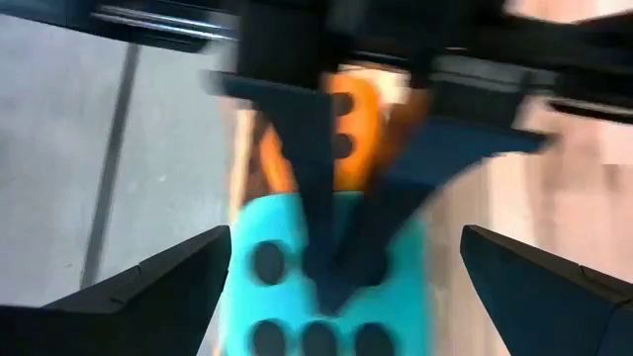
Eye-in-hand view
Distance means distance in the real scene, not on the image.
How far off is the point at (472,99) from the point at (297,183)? 5 centimetres
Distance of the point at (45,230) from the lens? 146 centimetres
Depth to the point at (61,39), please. 166 centimetres
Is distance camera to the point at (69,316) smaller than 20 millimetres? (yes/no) no
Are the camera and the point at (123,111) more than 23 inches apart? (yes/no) yes
